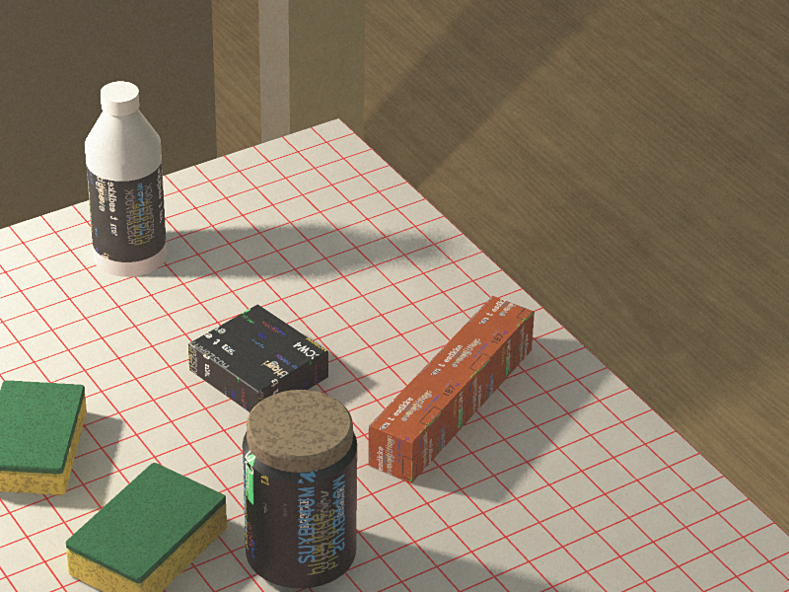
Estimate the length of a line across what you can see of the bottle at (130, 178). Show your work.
Physical size ≈ 5.9 cm
Edges: (88, 181), (162, 176)
Size in pixels = √((162 − 88)² + (181 − 176)²) = 74 px
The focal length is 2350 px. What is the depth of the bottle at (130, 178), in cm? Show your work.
Depth = focal length × physical size ÷ size in pixels = 2350 × 5.9 ÷ 74 = 187.4 cm
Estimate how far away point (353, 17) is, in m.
3.29
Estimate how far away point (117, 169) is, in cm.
186.4
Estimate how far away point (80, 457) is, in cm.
175.4
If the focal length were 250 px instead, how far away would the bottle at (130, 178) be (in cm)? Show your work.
Depth = focal length × physical size ÷ size in pixels = 250 × 5.9 ÷ 74 = 19.9 cm
